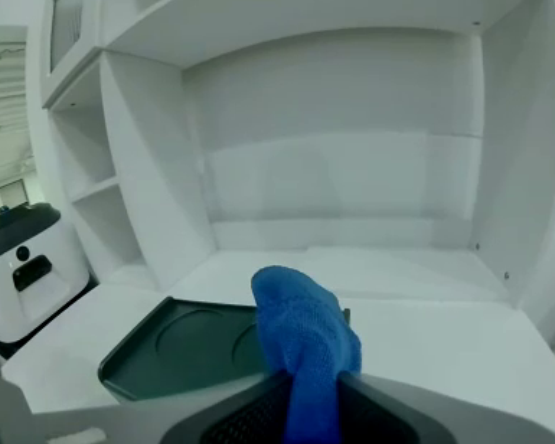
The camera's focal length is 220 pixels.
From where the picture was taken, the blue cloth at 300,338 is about 93 mm away.
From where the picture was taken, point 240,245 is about 621 mm away.
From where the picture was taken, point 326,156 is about 503 mm away.
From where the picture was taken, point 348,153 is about 482 mm away.
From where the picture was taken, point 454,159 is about 391 mm away.
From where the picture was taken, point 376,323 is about 268 mm away.
